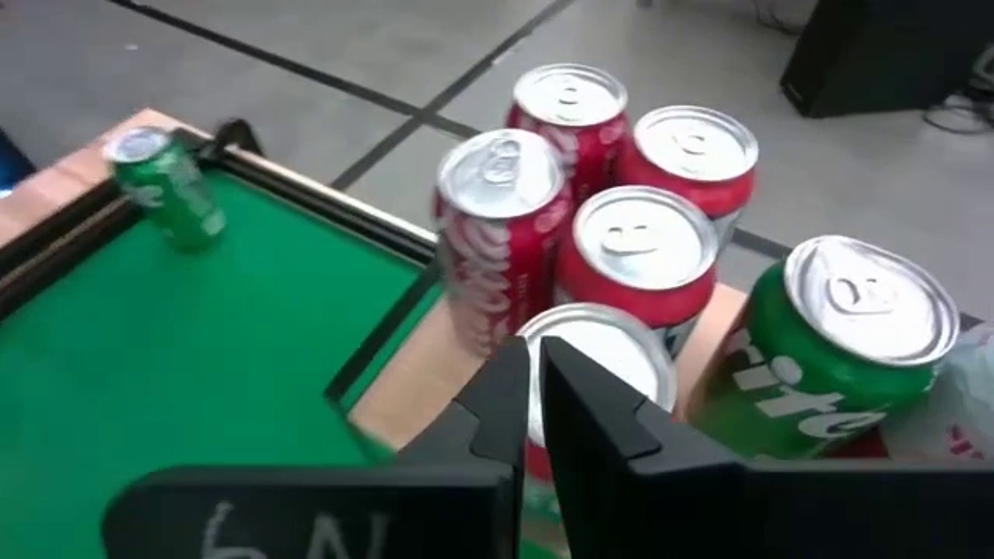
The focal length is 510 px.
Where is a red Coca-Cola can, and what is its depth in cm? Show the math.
Position in the image: (570, 98)
Endpoints: (534, 70), (614, 161)
Span in the image = sqrt((614 - 534)^2 + (161 - 70)^2) = 121 px
True span: about 6.5 cm
Depth = focal length * true span / span in the image = 510 * 6.5 / 121 = 27.4 cm
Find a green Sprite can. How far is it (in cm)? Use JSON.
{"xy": [844, 334], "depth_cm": 16.8}
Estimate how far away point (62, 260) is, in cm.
52.9
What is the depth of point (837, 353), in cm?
16.8
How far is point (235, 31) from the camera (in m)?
2.484
